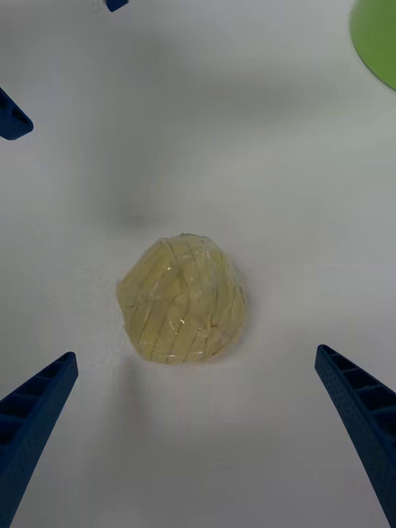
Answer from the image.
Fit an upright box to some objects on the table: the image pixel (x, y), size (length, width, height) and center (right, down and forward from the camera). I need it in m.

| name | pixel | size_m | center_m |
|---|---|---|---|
| yellow plastic-wrapped ball | [183, 300] | [0.060, 0.058, 0.062] | [-0.009, 0.022, 0.172] |

